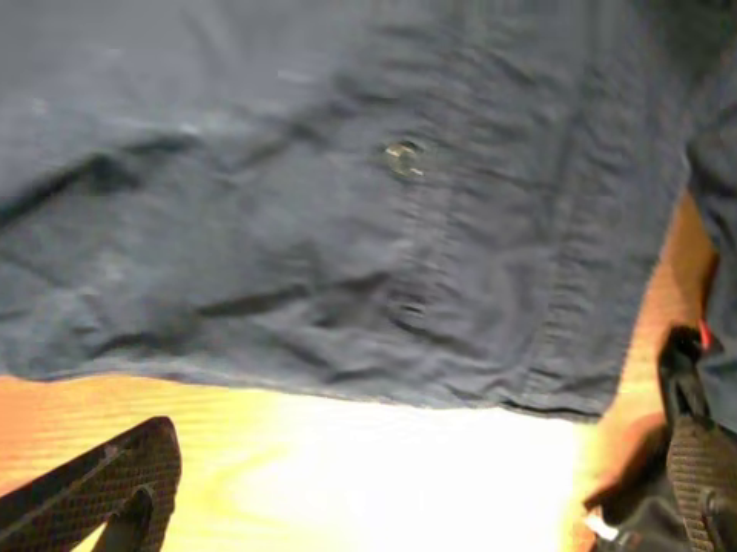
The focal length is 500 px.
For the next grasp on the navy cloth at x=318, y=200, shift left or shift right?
For alignment with the navy cloth at x=318, y=200, the direction of travel is left.
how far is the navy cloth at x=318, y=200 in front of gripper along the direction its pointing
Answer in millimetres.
The remaining forward travel before the fingers are even with the navy cloth at x=318, y=200 is 157 mm.
